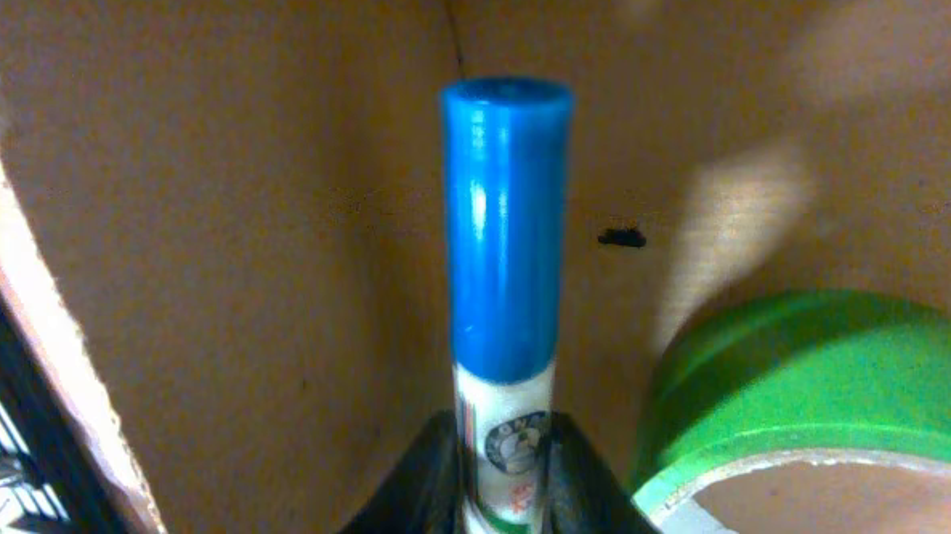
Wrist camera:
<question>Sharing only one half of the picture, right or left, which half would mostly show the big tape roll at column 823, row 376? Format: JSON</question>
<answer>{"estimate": "right"}</answer>
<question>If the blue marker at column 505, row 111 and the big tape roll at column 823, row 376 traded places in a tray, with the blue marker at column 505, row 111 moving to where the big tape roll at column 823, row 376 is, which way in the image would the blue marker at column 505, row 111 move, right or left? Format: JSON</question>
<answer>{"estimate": "right"}</answer>
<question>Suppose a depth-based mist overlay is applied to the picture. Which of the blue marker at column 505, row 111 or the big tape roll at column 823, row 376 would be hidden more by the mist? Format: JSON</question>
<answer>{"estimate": "the big tape roll"}</answer>
